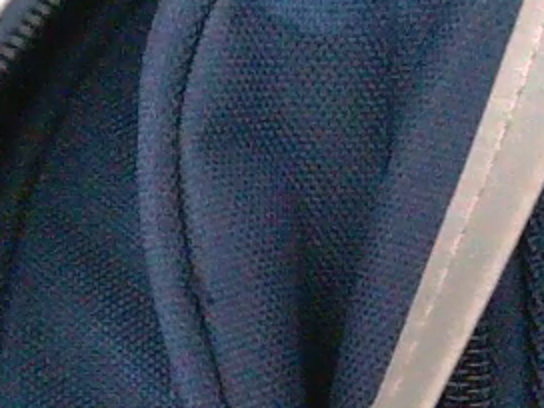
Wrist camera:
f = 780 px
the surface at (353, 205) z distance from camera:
91 millimeters
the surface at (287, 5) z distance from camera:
92 millimeters
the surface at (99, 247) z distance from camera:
120 millimeters
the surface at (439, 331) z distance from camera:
74 millimeters
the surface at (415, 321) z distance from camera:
75 millimeters
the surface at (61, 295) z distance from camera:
122 millimeters
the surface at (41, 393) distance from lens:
119 millimeters
